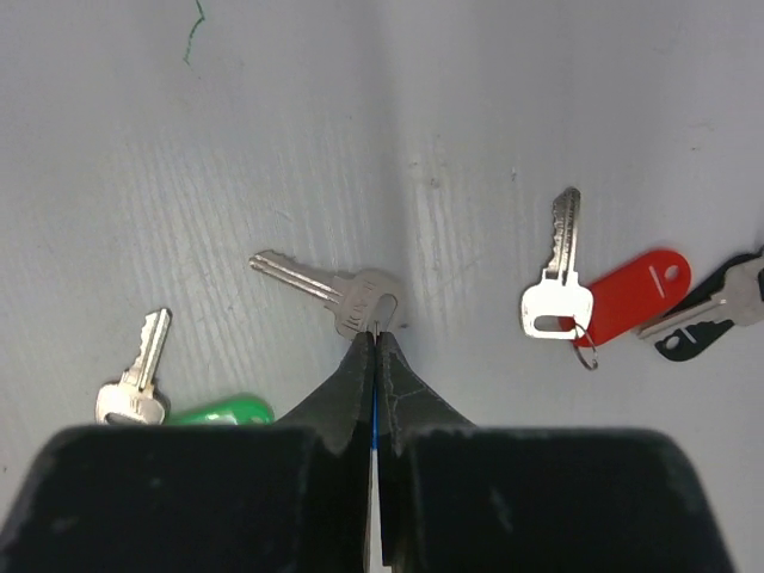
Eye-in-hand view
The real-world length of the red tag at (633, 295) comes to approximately 1.5 inches.
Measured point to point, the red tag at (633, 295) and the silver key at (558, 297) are 1.0 inches apart.
